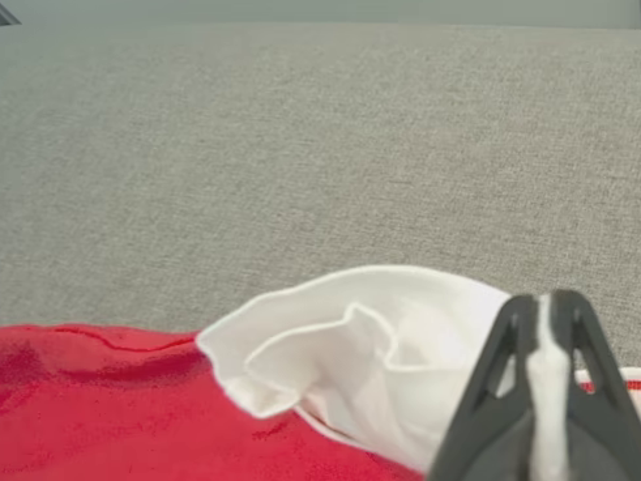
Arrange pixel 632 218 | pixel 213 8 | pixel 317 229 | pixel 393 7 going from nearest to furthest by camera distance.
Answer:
pixel 632 218 < pixel 317 229 < pixel 393 7 < pixel 213 8

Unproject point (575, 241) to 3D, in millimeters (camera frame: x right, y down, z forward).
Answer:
(92, 0, 224)

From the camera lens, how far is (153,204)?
34.1cm

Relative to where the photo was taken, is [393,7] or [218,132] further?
[393,7]

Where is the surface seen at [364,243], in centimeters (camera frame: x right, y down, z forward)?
(1.8, 0.1, 26.7)

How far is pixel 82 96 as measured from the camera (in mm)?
440

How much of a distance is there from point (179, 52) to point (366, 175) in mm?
189

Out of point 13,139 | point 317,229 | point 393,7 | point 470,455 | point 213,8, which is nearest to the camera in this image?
point 470,455

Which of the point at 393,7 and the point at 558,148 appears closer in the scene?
the point at 558,148

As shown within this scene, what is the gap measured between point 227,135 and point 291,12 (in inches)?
20.29

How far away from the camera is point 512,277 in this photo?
0.743 ft

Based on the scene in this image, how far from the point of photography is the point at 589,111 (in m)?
0.262

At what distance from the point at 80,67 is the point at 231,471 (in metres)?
0.319

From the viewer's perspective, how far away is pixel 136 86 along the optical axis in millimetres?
421

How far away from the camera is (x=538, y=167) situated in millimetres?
253

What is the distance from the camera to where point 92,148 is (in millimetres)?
395

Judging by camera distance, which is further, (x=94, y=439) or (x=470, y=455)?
(x=94, y=439)

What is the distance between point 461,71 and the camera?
0.316 meters

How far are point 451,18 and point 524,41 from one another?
41.4 cm

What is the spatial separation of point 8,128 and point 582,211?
0.356 meters

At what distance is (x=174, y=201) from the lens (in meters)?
0.335

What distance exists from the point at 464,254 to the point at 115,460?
5.82 inches

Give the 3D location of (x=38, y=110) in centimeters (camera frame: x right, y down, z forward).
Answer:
(-16.2, -7.7, 45.1)
